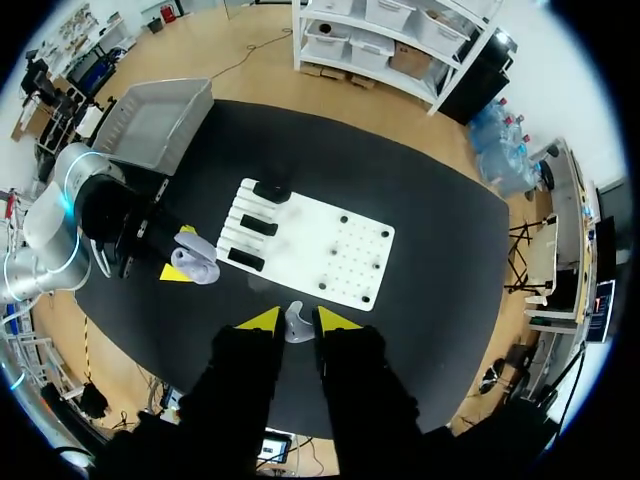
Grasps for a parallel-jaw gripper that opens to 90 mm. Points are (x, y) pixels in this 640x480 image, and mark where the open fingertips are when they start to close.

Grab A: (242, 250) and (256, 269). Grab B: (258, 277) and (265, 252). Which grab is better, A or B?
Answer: B

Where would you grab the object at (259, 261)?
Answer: [[245, 271], [253, 248]]

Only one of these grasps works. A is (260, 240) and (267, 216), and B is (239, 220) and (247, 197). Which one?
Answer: A

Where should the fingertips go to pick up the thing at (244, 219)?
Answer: [[257, 239], [265, 217]]

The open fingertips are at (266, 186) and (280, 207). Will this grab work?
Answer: No

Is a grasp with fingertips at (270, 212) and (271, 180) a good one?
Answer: Yes

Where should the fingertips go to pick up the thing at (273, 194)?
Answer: [[268, 208], [278, 184]]

